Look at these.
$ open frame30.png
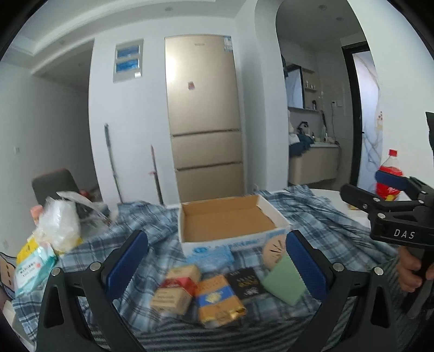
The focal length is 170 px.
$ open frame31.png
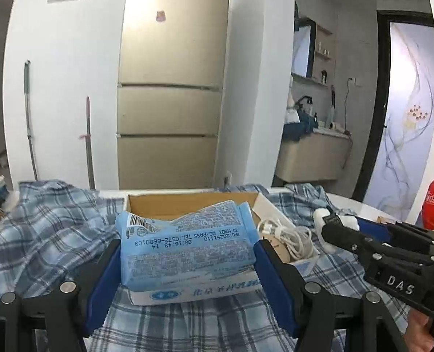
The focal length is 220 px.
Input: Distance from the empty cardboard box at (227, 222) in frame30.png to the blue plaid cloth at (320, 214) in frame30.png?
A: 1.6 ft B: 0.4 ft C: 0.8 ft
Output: C: 0.8 ft
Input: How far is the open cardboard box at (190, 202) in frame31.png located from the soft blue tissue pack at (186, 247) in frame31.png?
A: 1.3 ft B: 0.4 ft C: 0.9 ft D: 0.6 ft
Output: C: 0.9 ft
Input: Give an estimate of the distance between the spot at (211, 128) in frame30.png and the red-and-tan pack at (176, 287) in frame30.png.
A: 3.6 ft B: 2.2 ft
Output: A: 3.6 ft
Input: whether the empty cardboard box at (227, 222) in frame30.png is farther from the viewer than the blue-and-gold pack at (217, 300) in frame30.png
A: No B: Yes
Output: B: Yes
